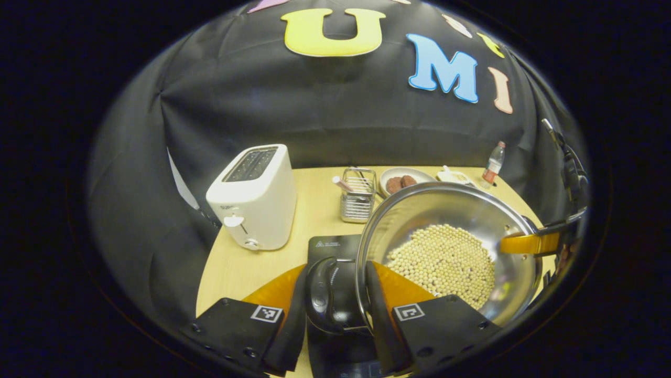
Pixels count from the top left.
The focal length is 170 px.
depth from camera for the white toaster near <254, 197>
Report lengths in m. Reply in plain English.
Answer:
That's 0.244 metres.
Range to the point at <266, 117> (m)? Reply in plain English.
Answer:
Estimated at 0.480 metres.
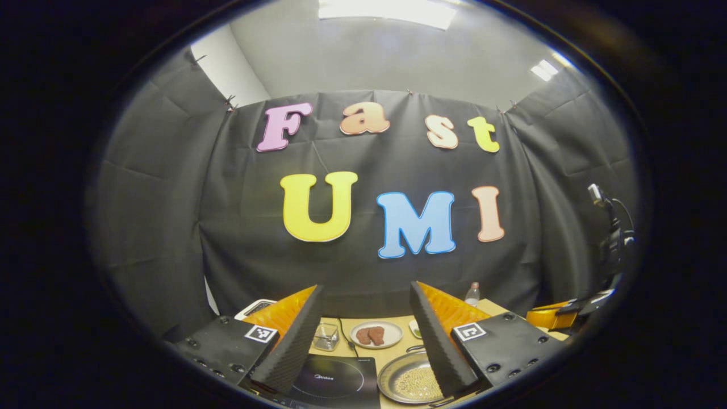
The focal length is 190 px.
depth from camera for the point at <407, 99>
Report lengths in m. Reply in plain English.
Answer:
That's 0.923 metres.
Range to the plastic bottle near <472, 293> (m)? Reply in plain English.
Answer:
Estimated at 0.621 metres.
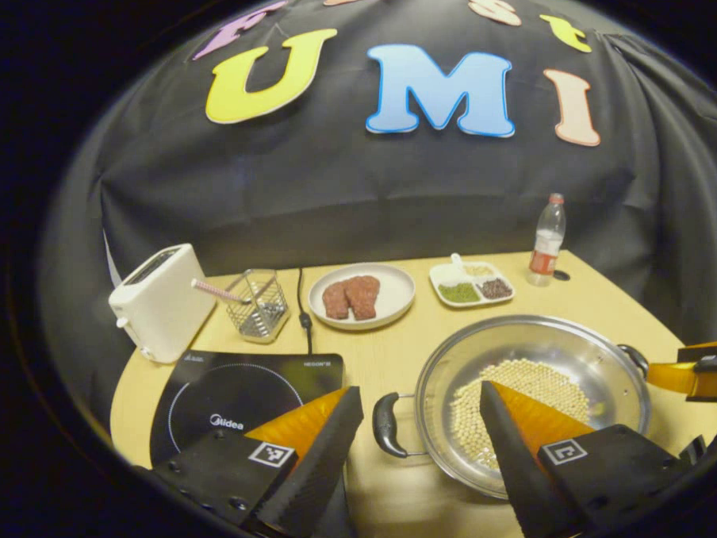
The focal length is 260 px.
depth from camera for the black induction cooktop near <240, 392>
Report lengths in m. Reply in plain English.
Answer:
That's 0.274 metres.
Range to the steel pot near <542, 336> (m)? Reply in plain English.
Answer:
Estimated at 0.279 metres.
